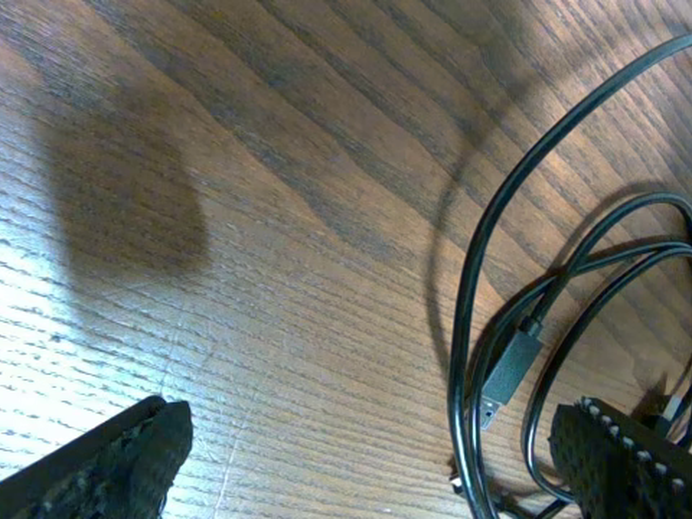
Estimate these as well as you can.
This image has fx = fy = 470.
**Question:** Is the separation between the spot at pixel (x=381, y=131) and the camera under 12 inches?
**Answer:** yes

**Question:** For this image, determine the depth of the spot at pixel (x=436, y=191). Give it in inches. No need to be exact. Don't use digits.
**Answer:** six inches

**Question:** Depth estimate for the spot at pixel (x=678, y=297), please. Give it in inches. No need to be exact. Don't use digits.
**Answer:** eight inches

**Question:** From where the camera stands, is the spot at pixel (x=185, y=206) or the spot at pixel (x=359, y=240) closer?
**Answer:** the spot at pixel (x=185, y=206)

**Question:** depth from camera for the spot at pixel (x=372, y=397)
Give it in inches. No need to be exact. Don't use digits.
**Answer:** six inches

